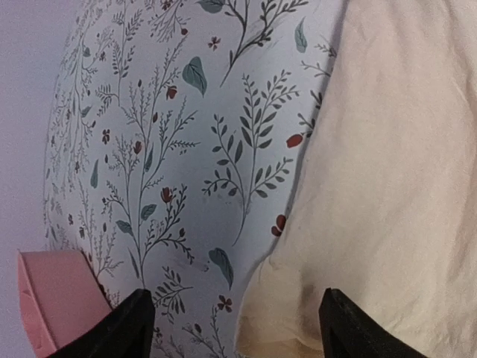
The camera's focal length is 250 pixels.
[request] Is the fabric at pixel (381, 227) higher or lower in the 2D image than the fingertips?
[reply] higher
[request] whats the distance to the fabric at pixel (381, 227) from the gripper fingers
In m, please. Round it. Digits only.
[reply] 0.07
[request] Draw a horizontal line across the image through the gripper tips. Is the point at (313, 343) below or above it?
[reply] below
